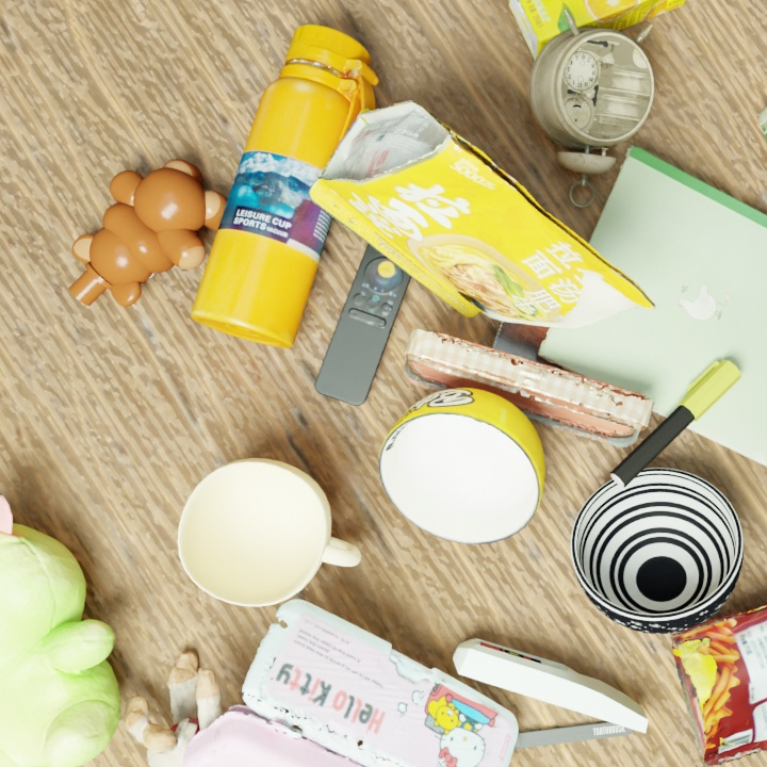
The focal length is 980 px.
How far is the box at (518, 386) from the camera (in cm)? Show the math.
Edges: (405, 349), (648, 424)
Real span across the view: about 18.7 cm
Apparent span = sqrt((648 - 405)^2 + (424 - 349)^2) = 254 px
Depth = focal length * real span / apparent span = 980 * 18.7 / 254 = 72.1 cm
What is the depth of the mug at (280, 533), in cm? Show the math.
Edges: (183, 570), (328, 499)
Real span across the view: about 11.3 cm
Apparent span = sqrt((328 - 183)^2 + (570 - 499)^2) = 161 px
Depth = focal length * real span / apparent span = 980 * 11.3 / 161 = 68.8 cm
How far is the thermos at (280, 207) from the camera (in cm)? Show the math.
Edges: (341, 32), (237, 337)
Real span across the view: about 24.0 cm
Apparent span = sqrt((341 - 237)^2 + (337 - 32)^2) = 322 px
Depth = focal length * real span / apparent span = 980 * 24.0 / 322 = 73.0 cm
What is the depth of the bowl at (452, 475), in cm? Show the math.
Edges: (379, 465), (545, 465)
Real span across the view: about 12.0 cm
Apparent span = 545 - 379 = 166 px
Depth = focal length * real span / apparent span = 980 * 12.0 / 166 = 70.8 cm
